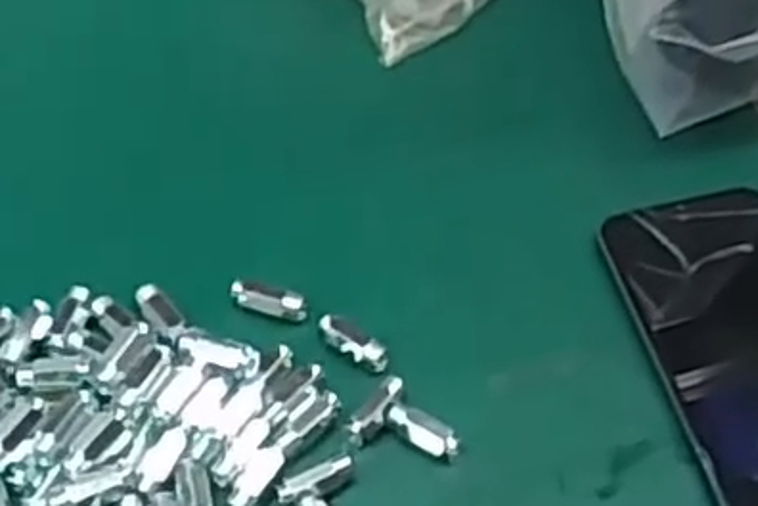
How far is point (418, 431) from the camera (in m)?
0.42
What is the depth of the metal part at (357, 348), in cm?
44.1
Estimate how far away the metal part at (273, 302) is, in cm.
44.9
